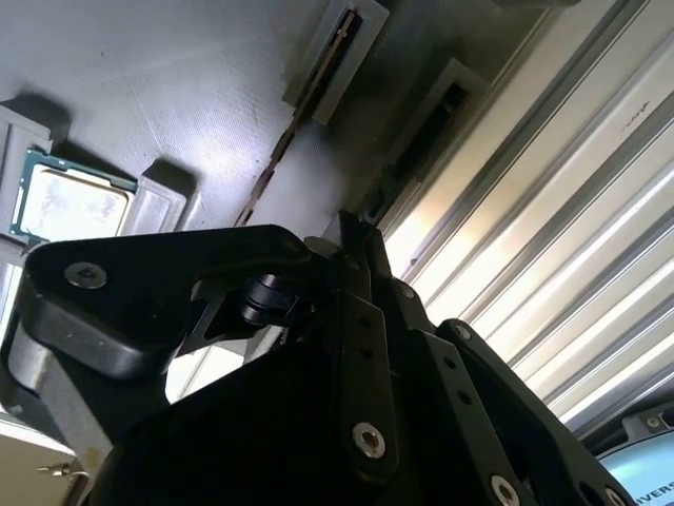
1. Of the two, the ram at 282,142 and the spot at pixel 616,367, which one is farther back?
The spot at pixel 616,367 is the farther one.
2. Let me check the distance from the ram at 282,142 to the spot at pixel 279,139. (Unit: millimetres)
It's about 2 mm.
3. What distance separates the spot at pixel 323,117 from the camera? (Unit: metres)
About 0.132 m.
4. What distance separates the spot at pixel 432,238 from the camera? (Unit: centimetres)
I'd estimate 17.9 cm.
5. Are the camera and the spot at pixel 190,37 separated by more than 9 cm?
yep
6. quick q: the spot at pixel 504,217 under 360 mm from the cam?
yep
